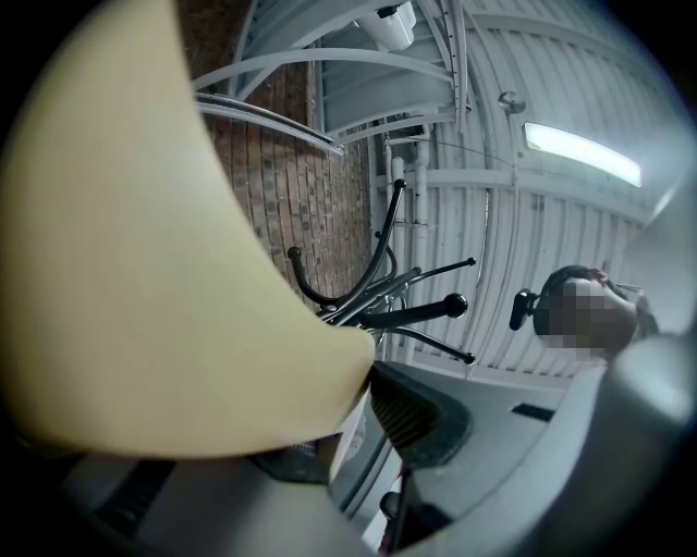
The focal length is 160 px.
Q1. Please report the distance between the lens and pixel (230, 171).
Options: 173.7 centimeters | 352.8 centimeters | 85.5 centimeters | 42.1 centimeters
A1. 42.1 centimeters

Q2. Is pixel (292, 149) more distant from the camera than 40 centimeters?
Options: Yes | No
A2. Yes

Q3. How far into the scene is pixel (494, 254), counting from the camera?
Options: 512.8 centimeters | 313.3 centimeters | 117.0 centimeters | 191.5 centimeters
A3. 117.0 centimeters

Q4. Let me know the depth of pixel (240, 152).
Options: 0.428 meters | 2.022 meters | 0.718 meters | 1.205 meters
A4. 0.428 meters

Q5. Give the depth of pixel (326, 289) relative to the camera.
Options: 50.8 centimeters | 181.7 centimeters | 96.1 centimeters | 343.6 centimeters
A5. 96.1 centimeters

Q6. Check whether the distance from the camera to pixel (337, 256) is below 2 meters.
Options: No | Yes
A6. Yes

